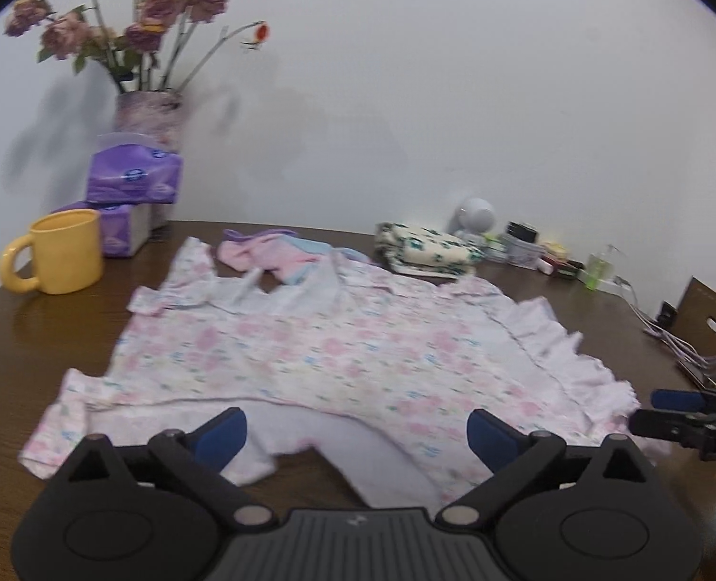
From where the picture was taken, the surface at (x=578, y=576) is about 3.3 centimetres away.
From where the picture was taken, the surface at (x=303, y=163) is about 66.4 centimetres away.
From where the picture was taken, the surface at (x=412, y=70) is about 63.0 centimetres away.
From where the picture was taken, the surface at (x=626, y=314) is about 69.3 centimetres away.
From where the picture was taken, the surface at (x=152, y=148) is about 40.7 centimetres away.
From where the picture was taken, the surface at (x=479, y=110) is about 70.0 centimetres away.
